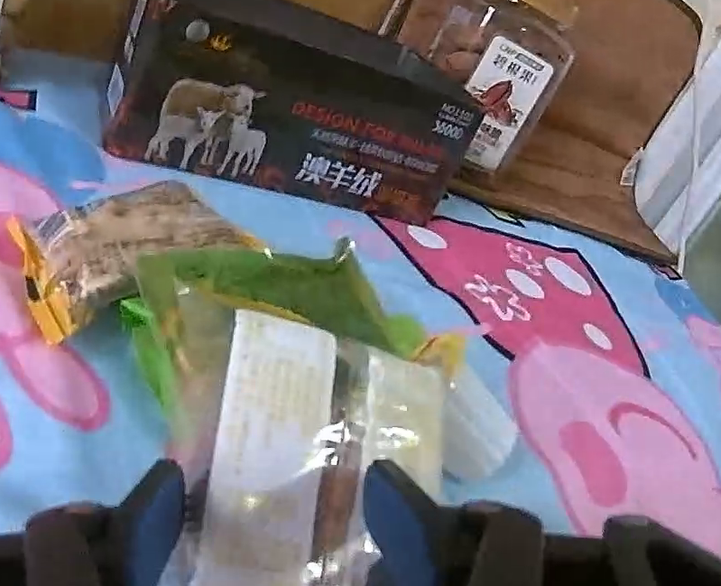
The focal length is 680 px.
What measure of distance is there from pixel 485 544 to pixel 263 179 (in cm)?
29.2

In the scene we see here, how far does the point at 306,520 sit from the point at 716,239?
0.702 meters

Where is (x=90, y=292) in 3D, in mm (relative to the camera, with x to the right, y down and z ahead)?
(-86, -1, 203)

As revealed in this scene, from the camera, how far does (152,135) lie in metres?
0.316

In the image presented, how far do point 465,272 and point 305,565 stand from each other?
0.266m

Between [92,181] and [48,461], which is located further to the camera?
[92,181]

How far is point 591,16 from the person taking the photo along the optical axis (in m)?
0.582

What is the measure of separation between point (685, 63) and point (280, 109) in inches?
21.87

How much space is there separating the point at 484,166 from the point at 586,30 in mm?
210

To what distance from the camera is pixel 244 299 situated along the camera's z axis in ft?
0.659

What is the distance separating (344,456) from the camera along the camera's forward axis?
0.162m

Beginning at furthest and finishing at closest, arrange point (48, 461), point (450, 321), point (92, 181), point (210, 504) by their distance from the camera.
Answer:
point (450, 321)
point (92, 181)
point (48, 461)
point (210, 504)

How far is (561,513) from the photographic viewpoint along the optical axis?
0.263 meters

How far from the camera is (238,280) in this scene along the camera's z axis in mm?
210

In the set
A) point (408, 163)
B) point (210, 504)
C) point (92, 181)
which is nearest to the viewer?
point (210, 504)

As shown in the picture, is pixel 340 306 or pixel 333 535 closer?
pixel 333 535

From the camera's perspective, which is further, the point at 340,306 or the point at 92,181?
the point at 92,181

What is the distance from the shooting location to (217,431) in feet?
0.488

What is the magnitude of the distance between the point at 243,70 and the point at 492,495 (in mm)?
225

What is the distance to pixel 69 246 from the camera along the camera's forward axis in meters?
0.209

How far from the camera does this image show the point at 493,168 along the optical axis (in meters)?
0.520

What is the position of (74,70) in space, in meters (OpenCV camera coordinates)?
(-0.177, -0.142, 0.380)

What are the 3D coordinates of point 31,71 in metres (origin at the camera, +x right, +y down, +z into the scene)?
(-0.194, -0.136, 0.353)
